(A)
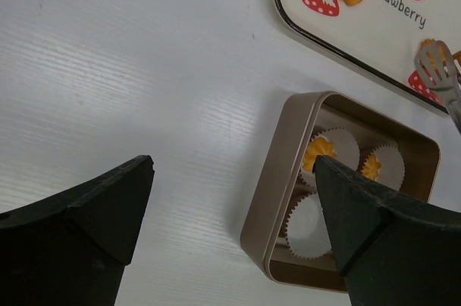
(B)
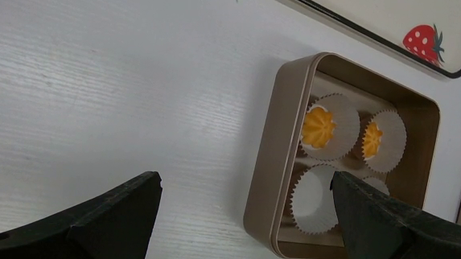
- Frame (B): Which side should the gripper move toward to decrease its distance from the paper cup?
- Right.
